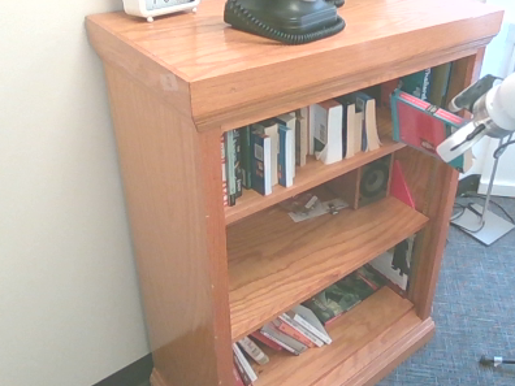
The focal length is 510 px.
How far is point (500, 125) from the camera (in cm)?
89.2
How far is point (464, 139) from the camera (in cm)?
91.3
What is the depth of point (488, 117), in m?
0.90
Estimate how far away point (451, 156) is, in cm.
95.6
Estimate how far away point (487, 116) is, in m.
0.90
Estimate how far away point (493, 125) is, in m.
0.90
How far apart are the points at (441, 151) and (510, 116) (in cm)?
15.7
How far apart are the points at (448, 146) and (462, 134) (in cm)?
3.5
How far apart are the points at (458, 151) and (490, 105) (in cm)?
10.3
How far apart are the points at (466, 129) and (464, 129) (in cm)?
0.3
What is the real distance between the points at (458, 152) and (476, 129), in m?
0.05
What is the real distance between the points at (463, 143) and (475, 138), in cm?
2.6
